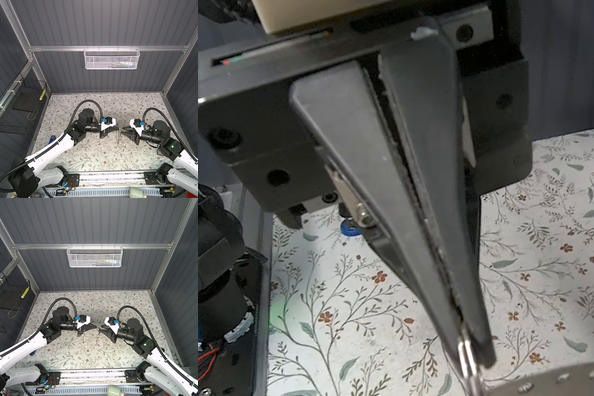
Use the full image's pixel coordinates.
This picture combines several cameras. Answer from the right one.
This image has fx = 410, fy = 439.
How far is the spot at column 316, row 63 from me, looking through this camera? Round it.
13 cm.
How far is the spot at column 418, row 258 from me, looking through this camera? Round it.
10 cm.
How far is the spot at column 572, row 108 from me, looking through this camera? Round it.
79 cm.
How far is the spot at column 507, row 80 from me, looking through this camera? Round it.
14 cm.
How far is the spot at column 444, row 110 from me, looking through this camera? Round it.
11 cm.
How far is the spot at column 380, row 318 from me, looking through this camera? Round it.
49 cm.
